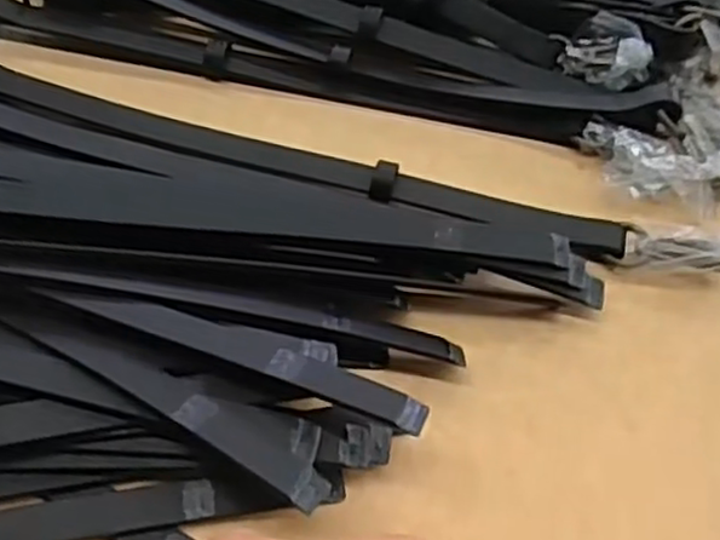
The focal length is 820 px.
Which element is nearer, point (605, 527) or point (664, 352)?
point (605, 527)

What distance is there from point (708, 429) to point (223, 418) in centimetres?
19.3

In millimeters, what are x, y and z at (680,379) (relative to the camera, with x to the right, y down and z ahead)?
(132, 45, 346)

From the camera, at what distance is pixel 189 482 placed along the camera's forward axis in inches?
11.87

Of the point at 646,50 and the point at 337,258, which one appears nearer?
the point at 337,258

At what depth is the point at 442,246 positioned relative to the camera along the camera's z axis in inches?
13.67

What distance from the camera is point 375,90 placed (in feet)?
1.397

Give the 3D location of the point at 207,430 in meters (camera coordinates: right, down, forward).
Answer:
(-0.053, 0.055, 0.286)

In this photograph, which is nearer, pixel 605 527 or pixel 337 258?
pixel 605 527

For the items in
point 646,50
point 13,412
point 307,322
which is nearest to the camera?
point 13,412

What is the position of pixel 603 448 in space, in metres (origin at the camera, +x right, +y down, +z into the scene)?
(0.095, 0.069, 0.327)

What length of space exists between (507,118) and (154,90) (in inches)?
7.14

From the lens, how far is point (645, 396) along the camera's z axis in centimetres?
34.0

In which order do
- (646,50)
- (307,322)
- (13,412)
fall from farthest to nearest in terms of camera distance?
1. (646,50)
2. (307,322)
3. (13,412)

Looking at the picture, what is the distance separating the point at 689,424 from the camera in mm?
336

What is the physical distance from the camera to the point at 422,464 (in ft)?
1.048

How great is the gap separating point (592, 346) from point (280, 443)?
0.467 ft

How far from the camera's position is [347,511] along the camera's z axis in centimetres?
30.8

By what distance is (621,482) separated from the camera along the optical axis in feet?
1.055

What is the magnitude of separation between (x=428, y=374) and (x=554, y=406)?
0.051 meters

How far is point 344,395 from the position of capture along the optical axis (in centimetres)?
29.1

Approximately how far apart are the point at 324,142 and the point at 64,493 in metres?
0.197

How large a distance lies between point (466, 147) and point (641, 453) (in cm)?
16.5
